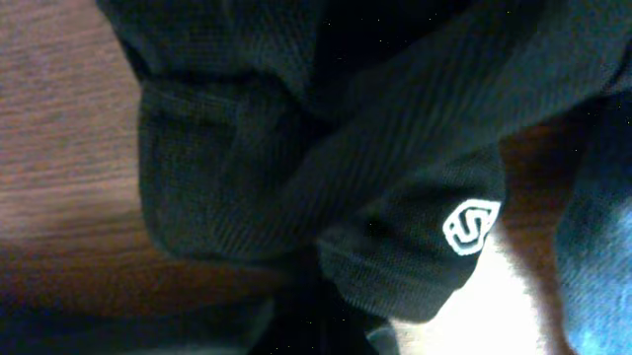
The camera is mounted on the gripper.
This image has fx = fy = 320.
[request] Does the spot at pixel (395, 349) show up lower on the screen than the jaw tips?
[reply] yes
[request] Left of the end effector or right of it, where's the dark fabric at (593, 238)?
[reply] right
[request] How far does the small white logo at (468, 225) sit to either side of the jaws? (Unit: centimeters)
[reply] 4.3 cm to the right
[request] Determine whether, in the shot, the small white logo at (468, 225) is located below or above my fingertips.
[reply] above
